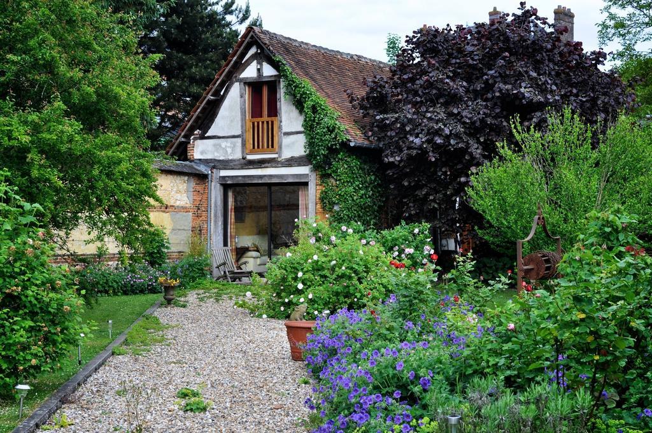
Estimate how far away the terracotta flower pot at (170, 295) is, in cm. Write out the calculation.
Edge pixels: (169, 284), (169, 304)
Actual span ≈ 36.0 cm
Apparent span = 304 - 284 = 20 px
Focal length ≈ 670 px
Distance = focal length · actual span / apparent span = 670 · 36.0 / 20 = 1206.0 cm
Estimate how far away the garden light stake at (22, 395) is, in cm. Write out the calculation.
Edge pixels: (17, 384), (21, 418)
Actual span ≈ 27.1 cm
Apparent span = √((21 - 17)² + (418 - 384)²) = 34 px
Distance = focal length · actual span / apparent span = 670 · 27.1 / 34 = 534.0 cm
